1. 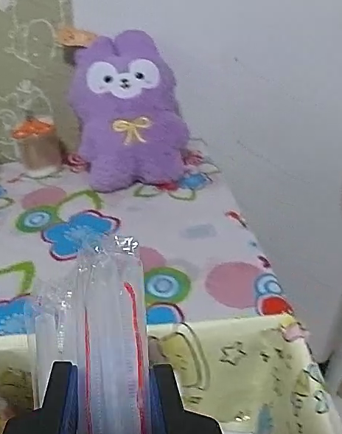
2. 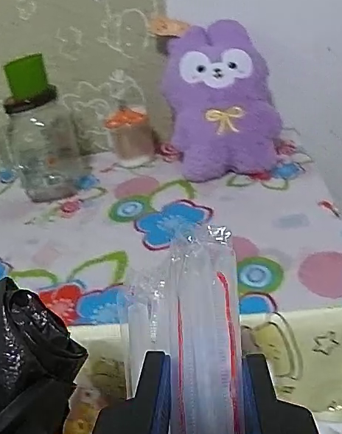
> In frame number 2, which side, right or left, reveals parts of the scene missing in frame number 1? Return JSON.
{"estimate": "left"}
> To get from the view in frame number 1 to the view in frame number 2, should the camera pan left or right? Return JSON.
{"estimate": "left"}
